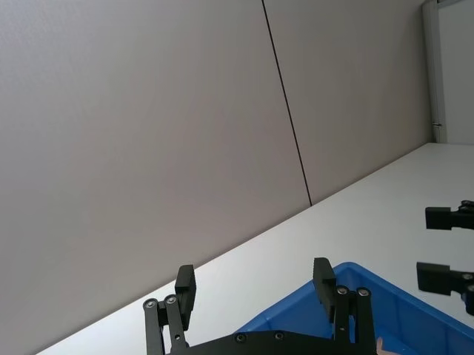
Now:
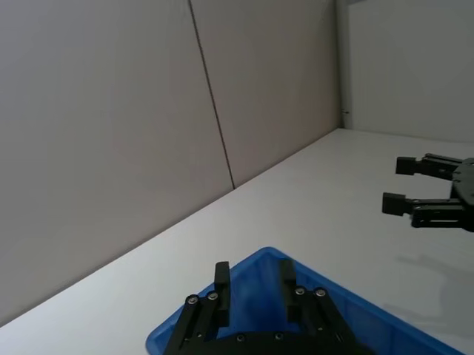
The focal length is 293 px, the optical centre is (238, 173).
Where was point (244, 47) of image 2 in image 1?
[321, 63]
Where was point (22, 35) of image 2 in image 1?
[130, 68]
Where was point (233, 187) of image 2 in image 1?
[310, 204]
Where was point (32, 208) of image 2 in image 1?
[130, 215]
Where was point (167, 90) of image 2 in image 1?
[246, 108]
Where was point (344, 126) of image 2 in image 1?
[435, 140]
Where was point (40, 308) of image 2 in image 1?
[132, 306]
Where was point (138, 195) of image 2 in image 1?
[218, 207]
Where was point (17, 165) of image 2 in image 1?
[120, 176]
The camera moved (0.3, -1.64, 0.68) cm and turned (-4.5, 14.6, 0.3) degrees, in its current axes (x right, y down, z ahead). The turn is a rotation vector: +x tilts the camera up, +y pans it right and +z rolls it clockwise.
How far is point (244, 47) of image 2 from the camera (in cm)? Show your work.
Same point in image 1: (321, 63)
Lens distortion: small
With the camera's turn undone = (321, 63) rotated by (4.5, -14.6, -0.3) degrees = (245, 40)
Disparity in y = 40 - 47 = -7 px, too small to triangulate
Depth ~ 59.6 cm
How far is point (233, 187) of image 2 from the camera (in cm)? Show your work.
Same point in image 1: (310, 204)
Lens distortion: small
With the camera's turn undone = (310, 204) rotated by (4.5, -14.6, -0.3) degrees = (234, 180)
Disparity in y = 180 - 187 = -7 px, too small to triangulate
Depth ~ 66.0 cm
